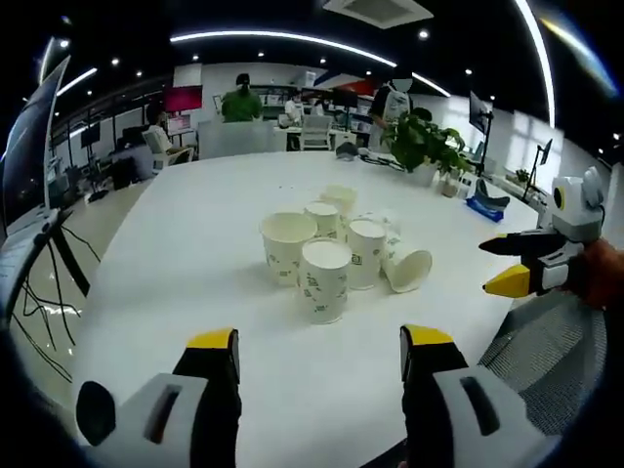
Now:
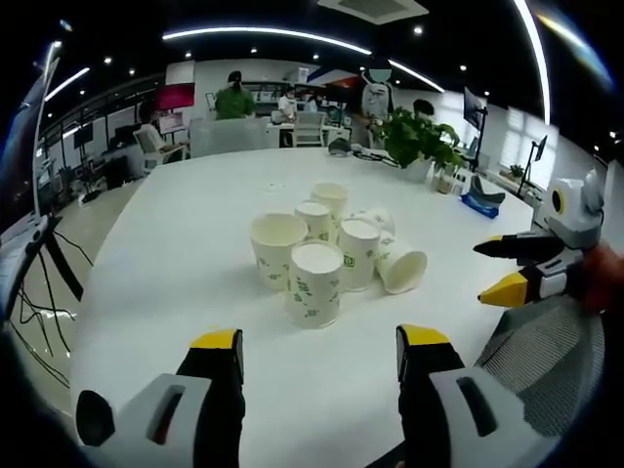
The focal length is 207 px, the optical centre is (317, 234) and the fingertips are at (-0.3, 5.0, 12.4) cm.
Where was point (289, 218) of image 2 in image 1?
[299, 217]
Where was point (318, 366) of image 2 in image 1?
[325, 362]
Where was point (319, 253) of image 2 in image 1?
[328, 249]
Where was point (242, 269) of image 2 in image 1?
[252, 266]
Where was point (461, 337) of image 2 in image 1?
[465, 336]
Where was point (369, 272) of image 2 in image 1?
[376, 270]
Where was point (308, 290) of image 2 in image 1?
[317, 285]
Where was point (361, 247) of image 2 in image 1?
[368, 246]
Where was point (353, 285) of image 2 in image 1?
[360, 284]
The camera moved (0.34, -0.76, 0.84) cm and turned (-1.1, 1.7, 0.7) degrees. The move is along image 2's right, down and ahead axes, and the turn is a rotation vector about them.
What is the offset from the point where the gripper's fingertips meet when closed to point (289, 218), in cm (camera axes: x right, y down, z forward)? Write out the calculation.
Match in image 1: (299, 217)
Lens distortion: small
With the camera's turn undone = (299, 217) rotated by (1.1, -1.7, -0.7) degrees = (293, 213)
Parallax in y = 213 − 218 = -5 px, too small to triangulate
Depth ≈ 27.3 cm
Right of the camera = (x − centre x) × depth ÷ focal length = (289 − 317) × 27.3 ÷ 207 = -3.7 cm
Down from the camera = (y − centre y) × depth ÷ focal length = (218 − 234) × 27.3 ÷ 207 = -2.1 cm
Offset = (right, down, depth) − fingertips = (-3.7, -2.1, 27.3) − (-0.3, 5.0, 12.4) = (-3.4, -7.1, 14.9) cm
Between the fingers? no
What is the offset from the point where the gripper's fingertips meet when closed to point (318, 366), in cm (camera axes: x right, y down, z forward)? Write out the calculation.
Match in image 1: (325, 362)
Lens distortion: too large to triangulate
Depth ≈ 18.7 cm
Right of the camera ≈ 0.1 cm
Down from the camera ≈ 13.9 cm
Offset = (right, down, depth) − fingertips = (0.1, 13.9, 18.7) − (-0.3, 5.0, 12.4) = (0.4, 8.9, 6.3) cm
Between the fingers? no
